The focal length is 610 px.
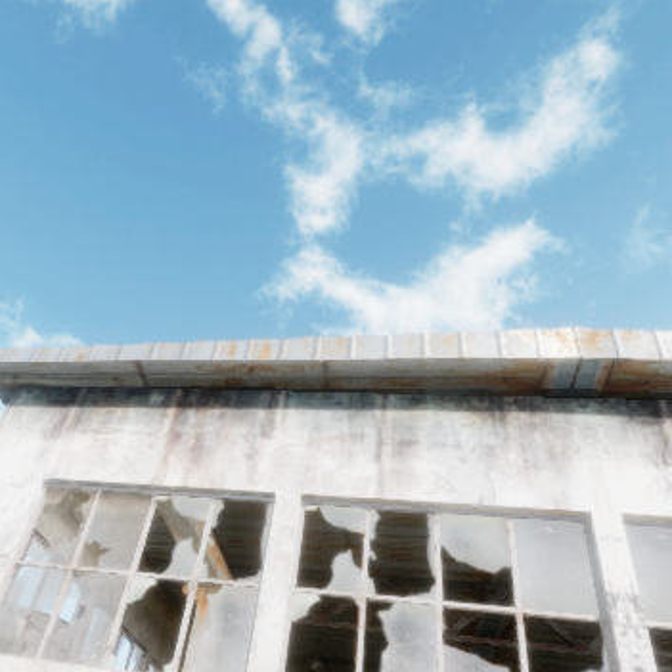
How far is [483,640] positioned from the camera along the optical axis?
540 inches

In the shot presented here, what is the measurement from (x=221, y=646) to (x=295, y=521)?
14906mm

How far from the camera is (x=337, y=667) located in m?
20.5

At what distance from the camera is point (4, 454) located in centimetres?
927

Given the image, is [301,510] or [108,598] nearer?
[301,510]

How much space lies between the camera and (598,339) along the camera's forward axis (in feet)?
30.8

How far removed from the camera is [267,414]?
376 inches

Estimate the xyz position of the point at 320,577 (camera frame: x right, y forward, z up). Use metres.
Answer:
(-0.41, 14.89, -6.12)

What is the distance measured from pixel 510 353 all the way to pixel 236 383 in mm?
4237

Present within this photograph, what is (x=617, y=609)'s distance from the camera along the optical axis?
7.22 m

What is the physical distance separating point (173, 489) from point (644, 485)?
6.41 meters

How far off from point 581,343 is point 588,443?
145 centimetres

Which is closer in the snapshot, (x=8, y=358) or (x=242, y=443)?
(x=242, y=443)

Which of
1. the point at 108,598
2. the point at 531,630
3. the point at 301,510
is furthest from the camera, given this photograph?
the point at 531,630

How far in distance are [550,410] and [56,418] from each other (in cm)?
781

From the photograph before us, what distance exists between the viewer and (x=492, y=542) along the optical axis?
13213 millimetres

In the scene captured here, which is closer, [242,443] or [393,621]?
[242,443]

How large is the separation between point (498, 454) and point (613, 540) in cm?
174

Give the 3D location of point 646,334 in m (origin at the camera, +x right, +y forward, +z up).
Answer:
(4.34, 9.41, -0.06)

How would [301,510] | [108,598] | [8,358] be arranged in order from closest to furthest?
[301,510] → [8,358] → [108,598]

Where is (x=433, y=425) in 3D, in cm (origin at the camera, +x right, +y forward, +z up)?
(140, 923, -139)

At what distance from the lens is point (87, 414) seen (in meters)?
9.78

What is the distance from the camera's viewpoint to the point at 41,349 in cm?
1007
